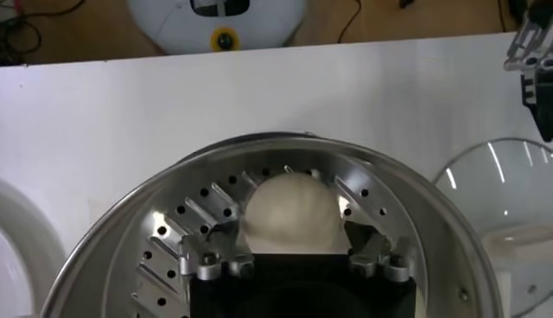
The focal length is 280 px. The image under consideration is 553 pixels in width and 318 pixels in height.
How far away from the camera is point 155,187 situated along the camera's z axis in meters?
0.170

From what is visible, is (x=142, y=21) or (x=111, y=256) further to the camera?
(x=142, y=21)

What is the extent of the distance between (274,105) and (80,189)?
0.875 ft

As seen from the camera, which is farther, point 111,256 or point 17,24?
point 17,24

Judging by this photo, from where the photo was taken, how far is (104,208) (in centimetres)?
35.8

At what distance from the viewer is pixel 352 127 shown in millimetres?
393

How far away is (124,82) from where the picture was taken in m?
0.348

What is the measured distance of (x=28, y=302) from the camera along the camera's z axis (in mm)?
336

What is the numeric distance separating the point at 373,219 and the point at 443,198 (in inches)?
3.20

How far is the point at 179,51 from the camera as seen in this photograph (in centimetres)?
84.4

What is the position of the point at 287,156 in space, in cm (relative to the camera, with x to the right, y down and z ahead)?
(0.6, -0.3, 23.2)

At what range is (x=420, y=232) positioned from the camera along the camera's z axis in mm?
244

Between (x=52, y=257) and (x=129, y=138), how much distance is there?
179 mm

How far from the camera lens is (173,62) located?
0.354 metres

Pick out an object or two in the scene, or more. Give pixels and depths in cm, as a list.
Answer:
- perforated tray (174,233): 22.9 cm

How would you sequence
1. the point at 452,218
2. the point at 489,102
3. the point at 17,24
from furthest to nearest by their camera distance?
the point at 17,24 > the point at 489,102 > the point at 452,218

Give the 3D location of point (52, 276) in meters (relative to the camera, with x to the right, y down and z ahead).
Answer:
(-0.289, 0.147, 0.357)

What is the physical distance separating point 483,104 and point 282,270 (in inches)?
16.77
